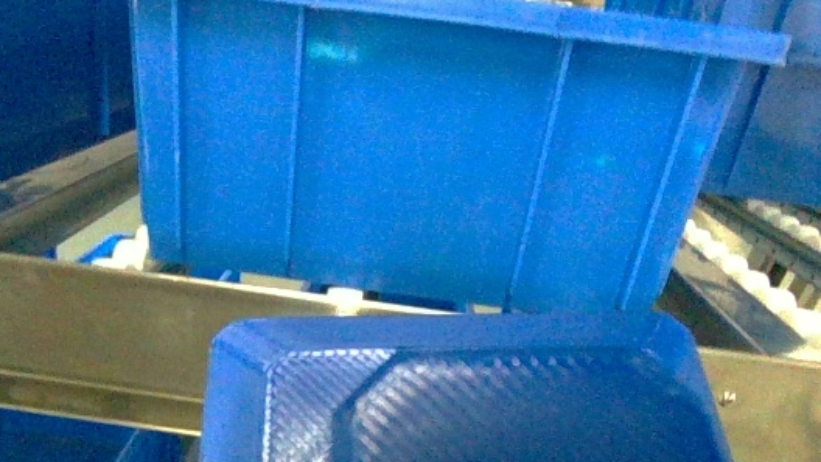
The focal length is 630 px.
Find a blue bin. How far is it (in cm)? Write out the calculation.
Location: (327, 164)
Opposite edges: (138, 105), (699, 178)
Size in the image = √((699 - 138)² + (178 - 105)²) = 566 px
Actual size ≈ 30.6 cm
Distance from the camera = focal length × actual size / size in the image = 630 × 30.6 / 566 = 34.1 cm
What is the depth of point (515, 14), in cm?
30.0
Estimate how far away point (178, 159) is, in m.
0.354
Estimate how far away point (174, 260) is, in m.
0.385
